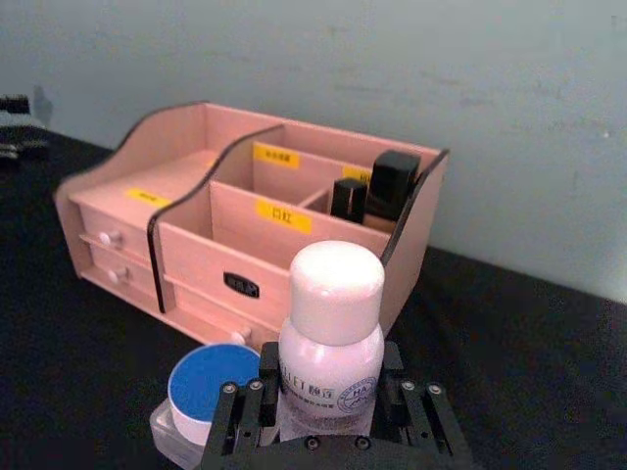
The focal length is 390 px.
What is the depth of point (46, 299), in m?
0.336
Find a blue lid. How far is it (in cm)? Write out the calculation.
Location: (210, 366)
Edge pixels: (177, 408), (241, 346)
Span in the image = sqrt((241 - 177)^2 + (408 - 346)^2) = 89 px
True span ≈ 4.9 cm
Depth = focal length * true span / span in the image = 390 * 4.9 / 89 = 21.5 cm
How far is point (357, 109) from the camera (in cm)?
44.8
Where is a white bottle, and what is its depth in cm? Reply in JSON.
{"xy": [331, 337], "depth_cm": 13.0}
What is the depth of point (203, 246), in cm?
26.6
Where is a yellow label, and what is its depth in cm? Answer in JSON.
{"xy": [268, 211], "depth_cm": 29.8}
